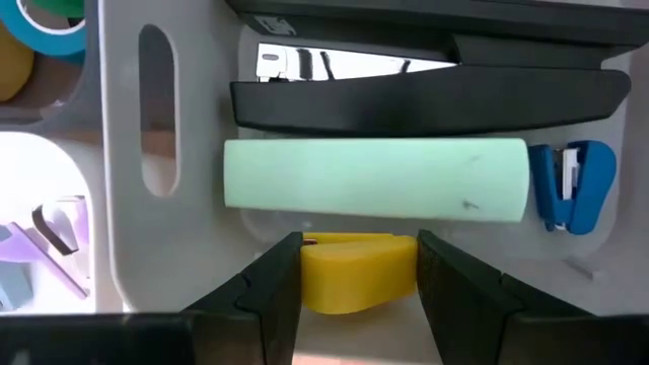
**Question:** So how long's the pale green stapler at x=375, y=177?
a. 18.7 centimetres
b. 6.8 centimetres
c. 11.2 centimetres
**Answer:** c.

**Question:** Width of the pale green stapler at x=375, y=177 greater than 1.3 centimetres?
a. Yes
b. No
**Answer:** a.

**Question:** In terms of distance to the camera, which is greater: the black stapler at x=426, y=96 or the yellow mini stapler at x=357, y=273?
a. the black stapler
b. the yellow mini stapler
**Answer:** a.

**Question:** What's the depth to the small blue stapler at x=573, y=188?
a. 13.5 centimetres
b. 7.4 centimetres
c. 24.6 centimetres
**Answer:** a.

